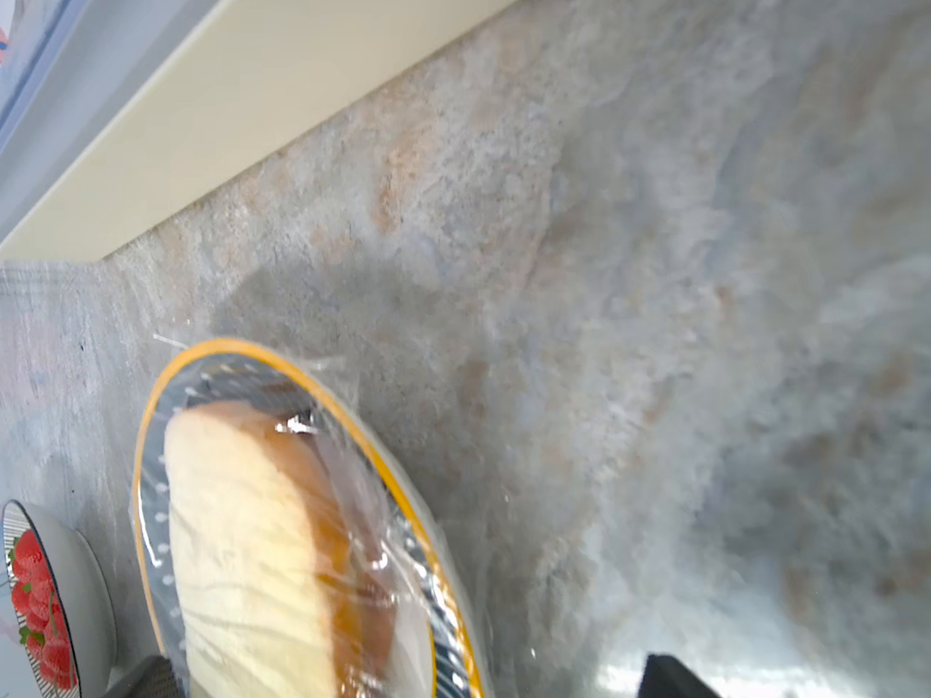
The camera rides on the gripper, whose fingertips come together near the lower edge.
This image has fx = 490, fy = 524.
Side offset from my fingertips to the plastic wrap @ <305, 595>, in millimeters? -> Close to 36 millimeters left.
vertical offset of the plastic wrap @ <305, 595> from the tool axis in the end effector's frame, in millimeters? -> Go 29 millimeters down.
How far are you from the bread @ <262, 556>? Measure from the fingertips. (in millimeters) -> It's 84 millimeters.
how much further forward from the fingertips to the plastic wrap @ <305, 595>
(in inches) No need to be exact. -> 2 inches from the fingertips.
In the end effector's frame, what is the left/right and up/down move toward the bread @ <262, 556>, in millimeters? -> Shift 53 millimeters left and 26 millimeters down.
